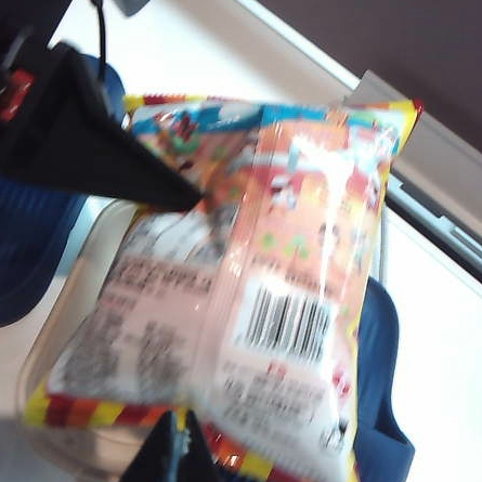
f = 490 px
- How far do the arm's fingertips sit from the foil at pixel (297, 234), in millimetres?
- ~106mm
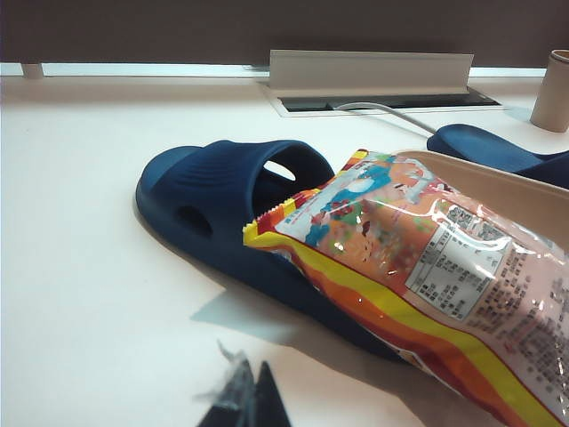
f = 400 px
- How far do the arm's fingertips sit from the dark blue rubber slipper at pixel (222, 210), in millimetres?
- ~180mm
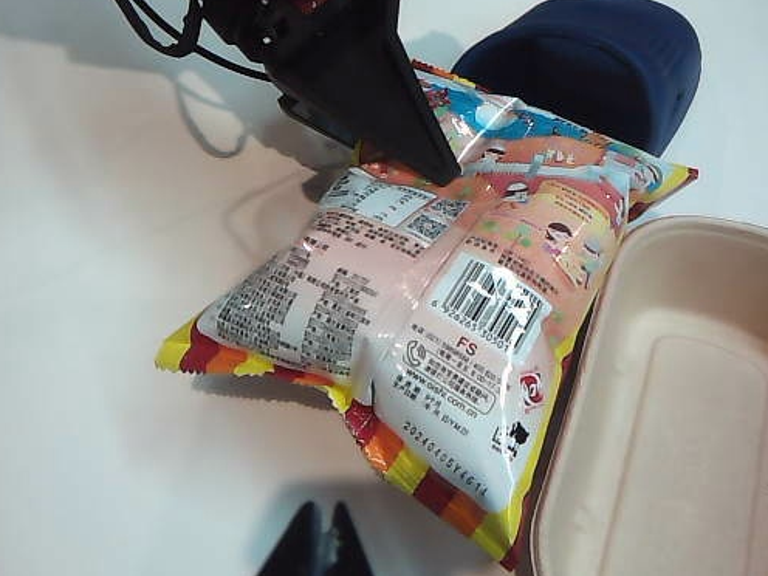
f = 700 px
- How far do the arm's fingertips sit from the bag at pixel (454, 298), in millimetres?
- ~134mm
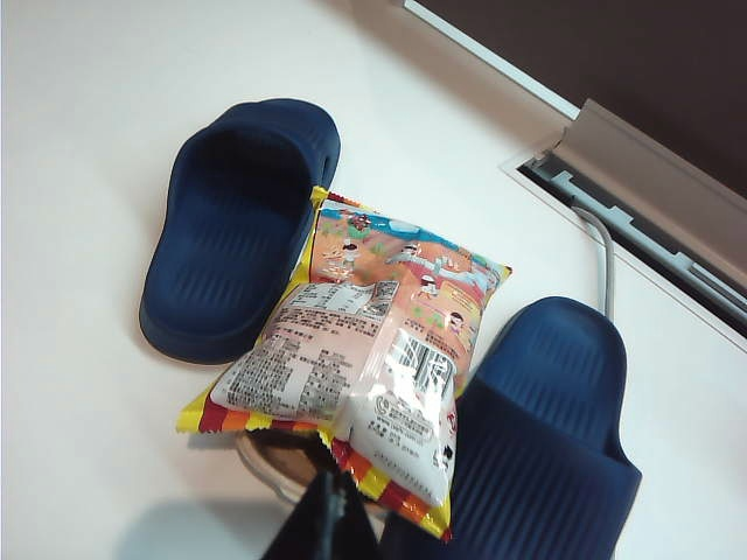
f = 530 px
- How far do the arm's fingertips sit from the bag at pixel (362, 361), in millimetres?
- ~159mm
